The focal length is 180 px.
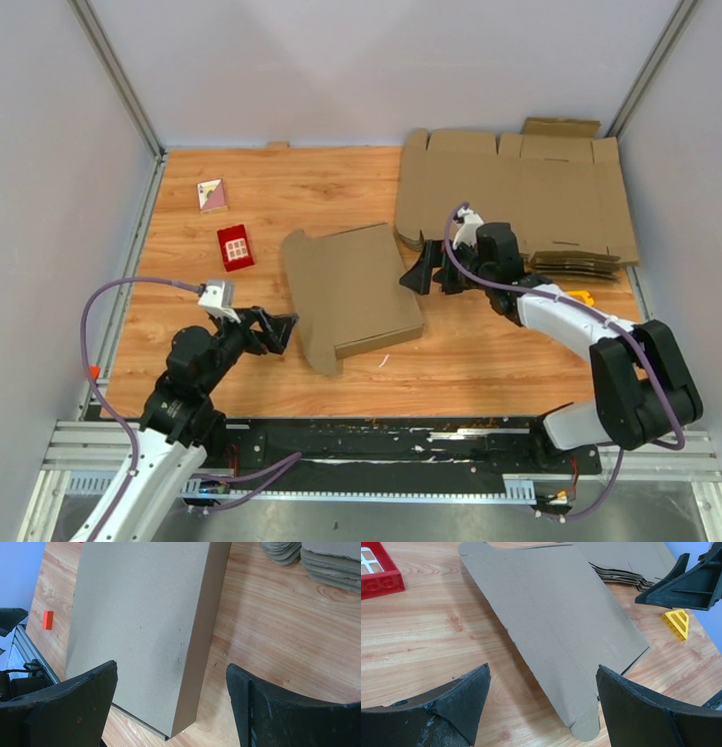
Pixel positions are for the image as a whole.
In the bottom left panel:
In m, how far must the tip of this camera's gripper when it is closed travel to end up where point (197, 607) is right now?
0.064

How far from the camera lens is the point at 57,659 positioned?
459 millimetres

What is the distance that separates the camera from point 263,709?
0.081 metres

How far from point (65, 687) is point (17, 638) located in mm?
736

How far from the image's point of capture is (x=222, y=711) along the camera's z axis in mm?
220

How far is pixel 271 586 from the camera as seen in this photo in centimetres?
19.6

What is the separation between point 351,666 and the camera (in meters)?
0.158

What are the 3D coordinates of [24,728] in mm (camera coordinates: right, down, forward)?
(-52, 29, 61)

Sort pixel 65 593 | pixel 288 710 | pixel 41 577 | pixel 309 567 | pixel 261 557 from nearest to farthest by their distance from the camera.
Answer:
1. pixel 288 710
2. pixel 309 567
3. pixel 261 557
4. pixel 65 593
5. pixel 41 577

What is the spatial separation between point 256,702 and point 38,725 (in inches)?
3.65

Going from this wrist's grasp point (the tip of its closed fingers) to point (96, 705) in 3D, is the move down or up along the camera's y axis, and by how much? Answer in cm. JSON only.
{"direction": "down", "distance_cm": 2.0}

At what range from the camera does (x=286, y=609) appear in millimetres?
187

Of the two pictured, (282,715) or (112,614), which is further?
(112,614)

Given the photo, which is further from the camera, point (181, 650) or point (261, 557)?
point (261, 557)

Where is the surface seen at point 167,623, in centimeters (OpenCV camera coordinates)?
(-1.2, -2.1, 19.2)

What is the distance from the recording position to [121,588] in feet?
0.771

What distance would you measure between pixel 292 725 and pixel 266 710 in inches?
0.74

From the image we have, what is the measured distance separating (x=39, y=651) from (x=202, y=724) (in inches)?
21.10

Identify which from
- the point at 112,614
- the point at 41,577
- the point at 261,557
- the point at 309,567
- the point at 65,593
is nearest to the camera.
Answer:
the point at 309,567

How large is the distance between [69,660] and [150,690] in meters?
0.191

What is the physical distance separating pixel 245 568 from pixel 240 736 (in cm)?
18.0

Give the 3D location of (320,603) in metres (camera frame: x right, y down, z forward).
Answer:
(0.134, -0.038, 0.172)

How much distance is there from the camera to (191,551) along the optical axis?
0.179m

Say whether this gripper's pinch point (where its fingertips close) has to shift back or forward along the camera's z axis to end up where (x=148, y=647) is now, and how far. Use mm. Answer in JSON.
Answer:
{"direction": "forward", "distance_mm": 56}

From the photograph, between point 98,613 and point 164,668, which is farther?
point 98,613

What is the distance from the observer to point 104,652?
0.250 metres

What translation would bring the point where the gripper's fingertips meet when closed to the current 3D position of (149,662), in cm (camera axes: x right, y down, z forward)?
(-2.6, 0.4, 5.5)
